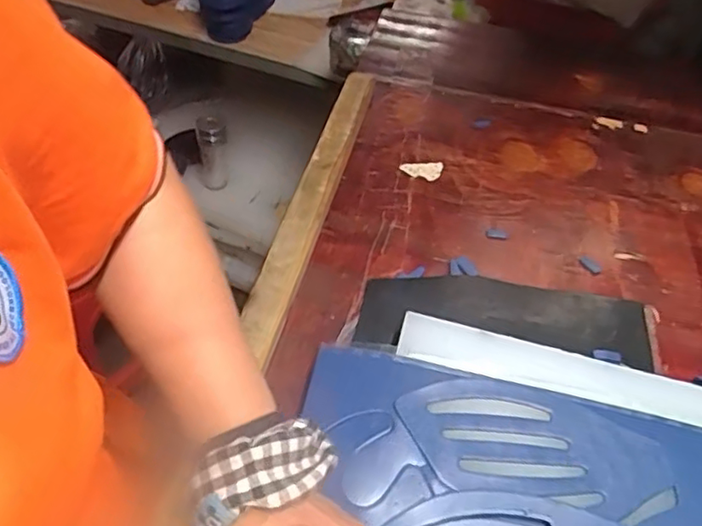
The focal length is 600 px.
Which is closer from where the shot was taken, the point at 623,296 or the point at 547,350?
the point at 547,350

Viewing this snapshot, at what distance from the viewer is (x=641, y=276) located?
58.3cm

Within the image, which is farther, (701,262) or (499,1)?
(499,1)

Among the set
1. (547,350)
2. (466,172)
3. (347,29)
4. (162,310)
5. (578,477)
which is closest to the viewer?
(162,310)

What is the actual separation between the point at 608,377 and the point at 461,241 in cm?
18.3

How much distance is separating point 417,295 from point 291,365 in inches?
5.10

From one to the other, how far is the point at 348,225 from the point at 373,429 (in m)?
0.233

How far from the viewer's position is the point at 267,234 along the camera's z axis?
1474 millimetres

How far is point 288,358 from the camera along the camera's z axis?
49.0cm

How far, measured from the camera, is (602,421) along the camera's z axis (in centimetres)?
43.3

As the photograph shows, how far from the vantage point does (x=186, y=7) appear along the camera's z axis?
4.104ft

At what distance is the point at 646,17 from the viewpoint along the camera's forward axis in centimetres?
114.8

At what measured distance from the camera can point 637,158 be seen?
70.1 centimetres

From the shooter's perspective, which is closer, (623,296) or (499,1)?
(623,296)

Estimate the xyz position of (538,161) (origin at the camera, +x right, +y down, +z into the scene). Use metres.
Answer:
(0.206, -0.113, 0.679)

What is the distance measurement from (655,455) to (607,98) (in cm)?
49.7

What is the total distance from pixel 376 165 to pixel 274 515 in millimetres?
425

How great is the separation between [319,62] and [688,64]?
60.2 cm

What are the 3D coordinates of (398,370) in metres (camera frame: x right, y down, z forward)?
(0.034, 0.077, 0.445)

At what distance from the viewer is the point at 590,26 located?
1.132 m

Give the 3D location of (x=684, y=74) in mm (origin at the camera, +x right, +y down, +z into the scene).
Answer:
(459, -262, 856)

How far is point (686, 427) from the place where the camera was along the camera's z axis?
43.8 cm

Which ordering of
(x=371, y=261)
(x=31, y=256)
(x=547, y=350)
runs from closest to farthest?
1. (x=31, y=256)
2. (x=547, y=350)
3. (x=371, y=261)
